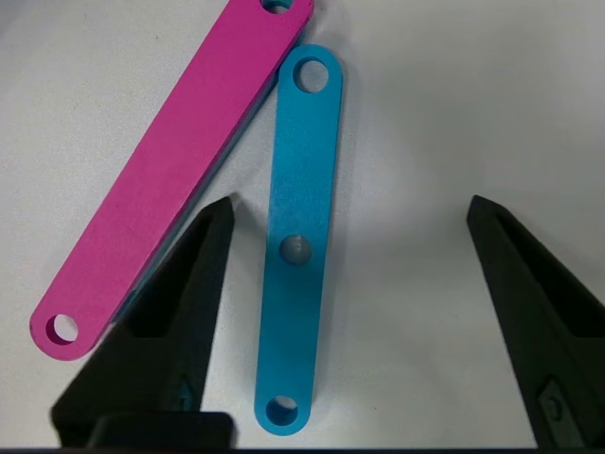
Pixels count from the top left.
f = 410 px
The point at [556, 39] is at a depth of 11cm.
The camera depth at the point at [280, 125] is 11cm.
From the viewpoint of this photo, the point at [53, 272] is 13cm away.
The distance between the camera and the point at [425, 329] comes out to 12cm.
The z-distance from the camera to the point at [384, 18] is 12cm.
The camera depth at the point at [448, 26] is 11cm.
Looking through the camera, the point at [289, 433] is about 12cm away.
